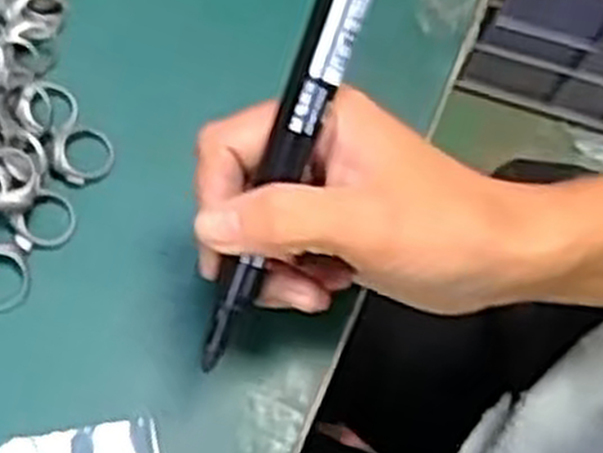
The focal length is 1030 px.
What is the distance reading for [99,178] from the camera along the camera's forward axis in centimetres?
38.0

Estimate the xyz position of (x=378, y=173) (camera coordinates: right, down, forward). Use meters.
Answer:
(0.022, -0.016, 0.312)

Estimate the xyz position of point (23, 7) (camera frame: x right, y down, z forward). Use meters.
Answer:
(-0.106, -0.084, 0.386)

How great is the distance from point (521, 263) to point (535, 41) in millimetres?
865

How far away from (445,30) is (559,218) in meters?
0.120

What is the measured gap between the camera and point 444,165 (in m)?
0.322

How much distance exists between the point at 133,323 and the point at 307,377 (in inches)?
2.57

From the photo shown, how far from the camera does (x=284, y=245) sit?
291mm

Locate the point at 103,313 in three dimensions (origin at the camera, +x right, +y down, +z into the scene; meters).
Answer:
(-0.071, 0.031, 0.365)

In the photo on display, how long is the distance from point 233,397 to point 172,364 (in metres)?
0.024

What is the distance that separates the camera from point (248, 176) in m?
0.316

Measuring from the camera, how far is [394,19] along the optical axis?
420mm

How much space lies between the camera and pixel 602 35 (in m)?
1.120

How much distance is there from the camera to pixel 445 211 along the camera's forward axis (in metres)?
0.313

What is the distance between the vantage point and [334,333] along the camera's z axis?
0.372m

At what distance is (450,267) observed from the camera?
30.9 cm
